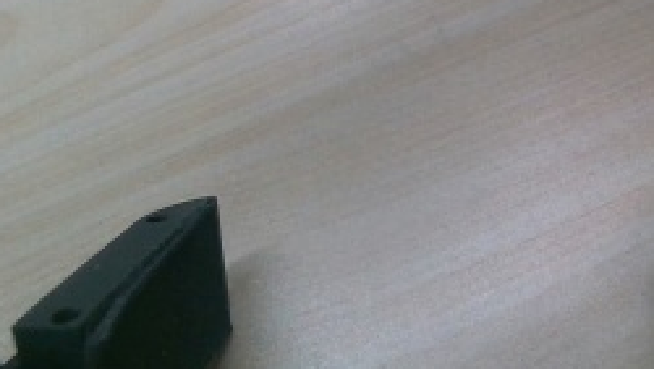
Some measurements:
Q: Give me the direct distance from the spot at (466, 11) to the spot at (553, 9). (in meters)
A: Approximately 0.022 m.
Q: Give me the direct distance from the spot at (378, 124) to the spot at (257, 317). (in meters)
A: Approximately 0.048 m.
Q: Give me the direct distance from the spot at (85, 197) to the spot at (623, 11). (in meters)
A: Approximately 0.131 m.
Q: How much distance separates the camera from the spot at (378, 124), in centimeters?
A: Approximately 12.4 cm.
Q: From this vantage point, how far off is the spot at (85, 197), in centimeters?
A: Approximately 12.3 cm.
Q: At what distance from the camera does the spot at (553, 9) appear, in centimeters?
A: Approximately 13.5 cm.
